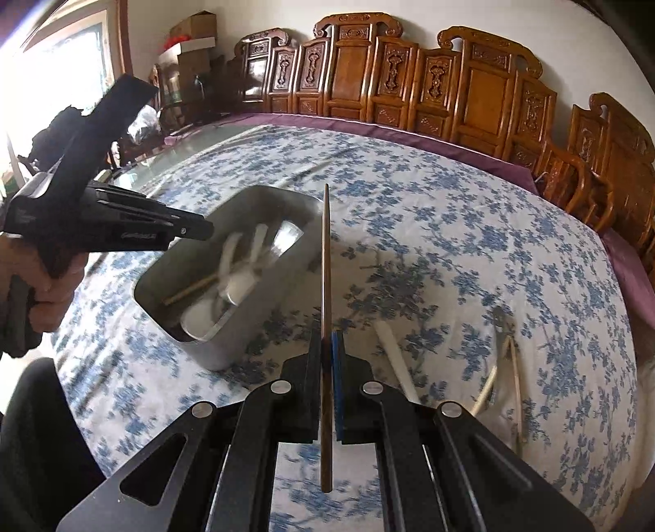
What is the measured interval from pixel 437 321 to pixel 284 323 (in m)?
0.146

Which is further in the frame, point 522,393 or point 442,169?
point 442,169

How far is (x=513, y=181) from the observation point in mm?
702

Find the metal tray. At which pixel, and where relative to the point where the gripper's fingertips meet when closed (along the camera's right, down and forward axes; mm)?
(197, 348), offset (-95, 15, 31)

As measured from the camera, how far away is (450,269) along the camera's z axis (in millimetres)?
269

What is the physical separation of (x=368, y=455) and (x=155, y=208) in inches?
10.24

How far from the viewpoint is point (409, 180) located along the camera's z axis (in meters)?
0.417

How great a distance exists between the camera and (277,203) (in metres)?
0.307

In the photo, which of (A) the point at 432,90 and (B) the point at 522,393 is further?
(A) the point at 432,90

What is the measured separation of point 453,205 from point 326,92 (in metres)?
1.191

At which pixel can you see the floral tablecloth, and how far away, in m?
(450, 228), 0.320 m

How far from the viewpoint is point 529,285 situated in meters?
0.249

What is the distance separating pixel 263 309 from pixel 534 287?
1.084 ft

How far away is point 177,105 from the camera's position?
1187 millimetres

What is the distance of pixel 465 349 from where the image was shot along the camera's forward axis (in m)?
0.203

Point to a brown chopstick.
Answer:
(326, 262)

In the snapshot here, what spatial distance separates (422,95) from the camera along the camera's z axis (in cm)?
89.7

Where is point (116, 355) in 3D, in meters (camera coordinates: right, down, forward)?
(-0.230, 0.087, 0.195)

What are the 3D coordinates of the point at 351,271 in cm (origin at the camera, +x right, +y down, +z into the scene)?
(2.7, -0.5, 27.1)

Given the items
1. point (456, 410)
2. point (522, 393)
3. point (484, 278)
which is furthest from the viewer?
point (484, 278)
